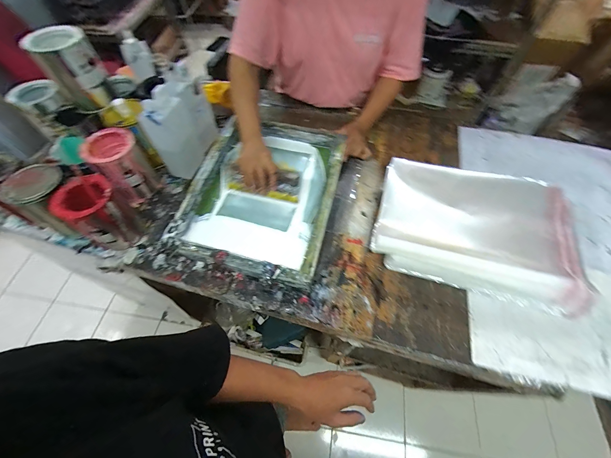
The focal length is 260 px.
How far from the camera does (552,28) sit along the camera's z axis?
1273 mm

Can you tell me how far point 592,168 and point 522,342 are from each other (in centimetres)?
60.5

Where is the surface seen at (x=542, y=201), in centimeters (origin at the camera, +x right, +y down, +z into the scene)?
(53.3, -6.2, 58.9)

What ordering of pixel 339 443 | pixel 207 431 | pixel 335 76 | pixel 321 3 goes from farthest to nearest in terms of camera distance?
1. pixel 339 443
2. pixel 335 76
3. pixel 321 3
4. pixel 207 431

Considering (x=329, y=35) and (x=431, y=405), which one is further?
(x=431, y=405)

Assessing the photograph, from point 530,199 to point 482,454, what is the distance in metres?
1.051

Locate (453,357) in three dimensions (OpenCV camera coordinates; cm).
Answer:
(28.6, 24.8, 50.4)

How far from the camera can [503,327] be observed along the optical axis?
20.90 inches

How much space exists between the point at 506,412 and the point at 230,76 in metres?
1.545

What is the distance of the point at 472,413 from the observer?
1089 mm

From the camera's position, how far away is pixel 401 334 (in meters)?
0.529

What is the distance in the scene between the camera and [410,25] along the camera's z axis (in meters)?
0.762

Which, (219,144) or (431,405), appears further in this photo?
(431,405)

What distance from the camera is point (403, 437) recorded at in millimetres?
1123

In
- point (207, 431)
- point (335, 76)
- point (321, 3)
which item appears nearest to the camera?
point (207, 431)

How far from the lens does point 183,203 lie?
2.096ft

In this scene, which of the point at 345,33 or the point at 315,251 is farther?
the point at 345,33

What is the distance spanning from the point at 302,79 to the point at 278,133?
0.219 metres

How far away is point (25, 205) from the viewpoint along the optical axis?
54.9cm

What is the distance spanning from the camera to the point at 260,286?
1.887 ft

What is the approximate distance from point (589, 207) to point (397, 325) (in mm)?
638

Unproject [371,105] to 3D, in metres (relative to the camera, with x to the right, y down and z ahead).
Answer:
(0.208, -0.386, 0.820)

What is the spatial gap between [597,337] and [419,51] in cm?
84.8
